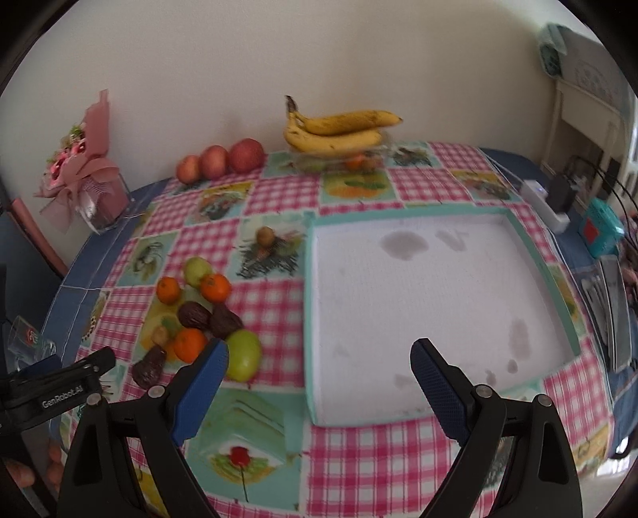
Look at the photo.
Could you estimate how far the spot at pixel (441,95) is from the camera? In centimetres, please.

roughly 37.7cm

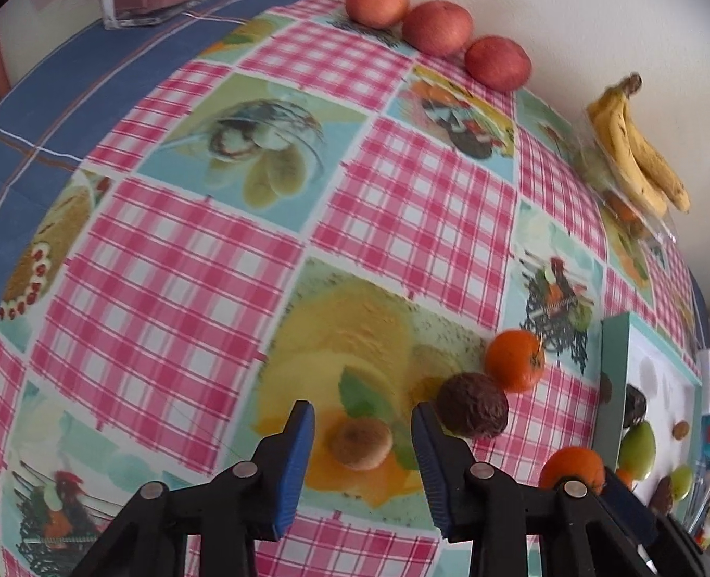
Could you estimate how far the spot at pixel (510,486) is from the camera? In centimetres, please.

roughly 6.2cm

